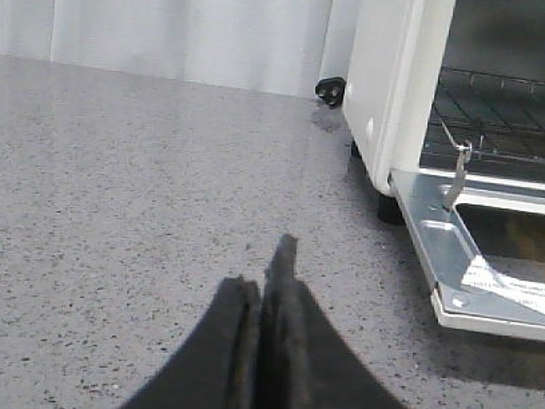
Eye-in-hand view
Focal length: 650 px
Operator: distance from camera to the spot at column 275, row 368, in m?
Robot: Roughly 0.100 m from the viewpoint.
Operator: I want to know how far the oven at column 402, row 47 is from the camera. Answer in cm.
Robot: That's 38.6 cm.
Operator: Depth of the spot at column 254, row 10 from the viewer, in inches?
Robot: 29.4 in from the camera.
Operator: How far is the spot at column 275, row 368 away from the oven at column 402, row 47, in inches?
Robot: Somewhere around 12.5 in.
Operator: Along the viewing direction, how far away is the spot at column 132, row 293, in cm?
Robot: 31.9 cm, roughly.
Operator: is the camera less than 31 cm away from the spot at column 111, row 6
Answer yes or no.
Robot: No.
